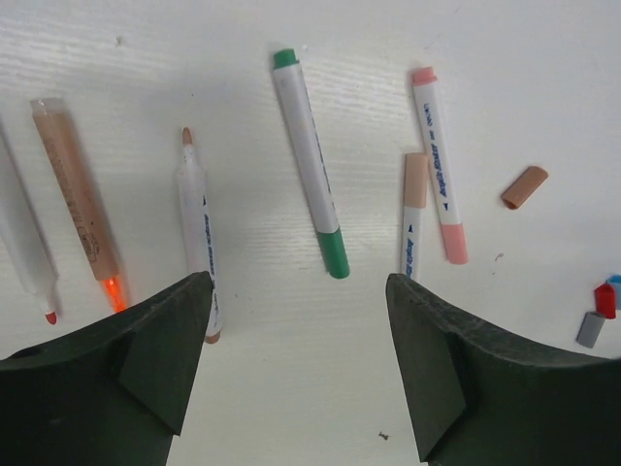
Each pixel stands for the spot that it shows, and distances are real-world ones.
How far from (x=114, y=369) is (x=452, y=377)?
0.236 feet

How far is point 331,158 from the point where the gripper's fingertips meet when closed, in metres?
0.080

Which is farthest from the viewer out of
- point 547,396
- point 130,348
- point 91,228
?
point 91,228

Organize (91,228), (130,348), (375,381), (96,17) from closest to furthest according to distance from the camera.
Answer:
1. (130,348)
2. (96,17)
3. (91,228)
4. (375,381)

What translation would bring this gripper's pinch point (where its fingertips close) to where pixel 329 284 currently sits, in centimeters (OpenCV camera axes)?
(1.5, 1.2, 7.8)

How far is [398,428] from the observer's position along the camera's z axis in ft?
0.956

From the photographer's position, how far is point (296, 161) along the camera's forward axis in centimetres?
19.7

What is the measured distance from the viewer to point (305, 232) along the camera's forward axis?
21.1 centimetres

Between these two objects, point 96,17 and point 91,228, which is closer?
point 96,17

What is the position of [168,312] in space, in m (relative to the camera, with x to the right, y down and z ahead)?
(-0.041, 0.021, 0.108)

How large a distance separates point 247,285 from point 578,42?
0.808 ft

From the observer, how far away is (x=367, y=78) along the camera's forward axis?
7.64 inches

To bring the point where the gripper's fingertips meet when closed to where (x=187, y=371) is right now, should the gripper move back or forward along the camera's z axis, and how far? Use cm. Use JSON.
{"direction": "back", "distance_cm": 2.6}

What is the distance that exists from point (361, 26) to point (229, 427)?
0.796 feet

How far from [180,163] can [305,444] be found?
0.681 feet

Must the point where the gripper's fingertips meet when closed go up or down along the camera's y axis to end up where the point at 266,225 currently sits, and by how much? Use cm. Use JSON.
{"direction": "up", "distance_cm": 2.3}

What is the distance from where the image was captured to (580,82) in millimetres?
239

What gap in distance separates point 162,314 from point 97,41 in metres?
0.122

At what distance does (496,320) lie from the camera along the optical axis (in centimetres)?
28.7

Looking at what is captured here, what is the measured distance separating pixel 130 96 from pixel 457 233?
193 mm

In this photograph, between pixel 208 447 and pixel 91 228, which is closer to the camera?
pixel 91 228

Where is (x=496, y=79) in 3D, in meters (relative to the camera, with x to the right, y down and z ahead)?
(0.106, -0.093, 0.219)

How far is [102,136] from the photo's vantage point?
0.164m

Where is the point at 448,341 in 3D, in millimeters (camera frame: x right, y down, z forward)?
(30, 23, 84)

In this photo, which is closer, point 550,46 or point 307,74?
point 307,74

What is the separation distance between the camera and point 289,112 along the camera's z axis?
185 millimetres

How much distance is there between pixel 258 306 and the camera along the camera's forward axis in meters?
0.217
